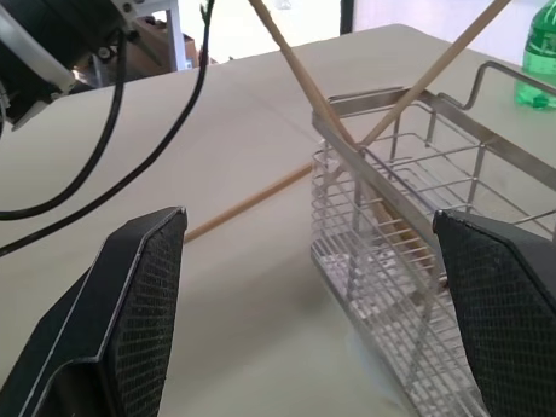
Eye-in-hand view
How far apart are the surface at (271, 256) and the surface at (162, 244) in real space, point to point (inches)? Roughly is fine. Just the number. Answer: 13
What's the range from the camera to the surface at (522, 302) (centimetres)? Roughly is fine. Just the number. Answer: 7
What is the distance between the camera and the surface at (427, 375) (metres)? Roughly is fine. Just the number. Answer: 0.30
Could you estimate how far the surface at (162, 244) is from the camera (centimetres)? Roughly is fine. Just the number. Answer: 8
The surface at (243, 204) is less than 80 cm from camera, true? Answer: Yes.
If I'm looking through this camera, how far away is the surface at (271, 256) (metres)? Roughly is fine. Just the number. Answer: 0.40
